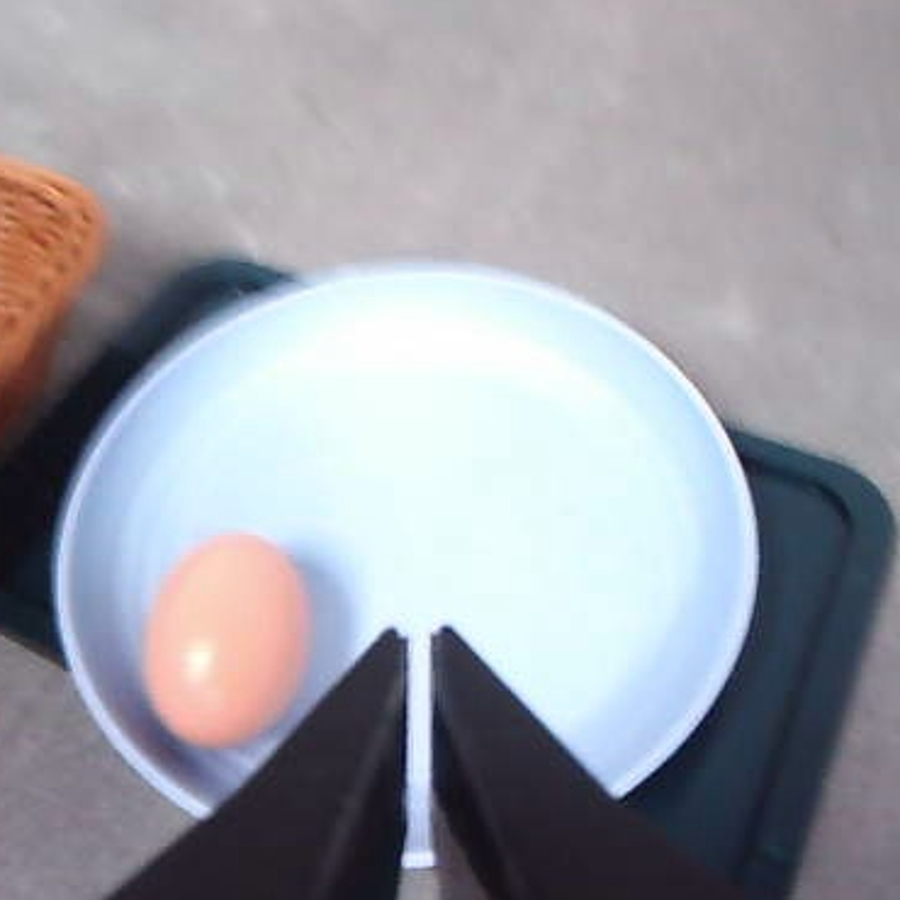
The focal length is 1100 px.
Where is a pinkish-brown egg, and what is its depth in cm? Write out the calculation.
Location: (229, 623)
Opposite edges: (227, 536), (227, 745)
Size in pixels = 745 − 536 = 209 px
Actual size ≈ 5.5 cm
Distance from the camera = focal length × actual size / size in pixels = 1100 × 5.5 / 209 = 28.9 cm
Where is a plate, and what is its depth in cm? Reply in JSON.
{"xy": [456, 441], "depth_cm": 36.1}
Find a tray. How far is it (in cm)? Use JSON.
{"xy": [738, 794], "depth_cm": 28.9}
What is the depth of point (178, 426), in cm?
35.5
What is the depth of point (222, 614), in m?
0.285
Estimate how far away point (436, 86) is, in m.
0.502
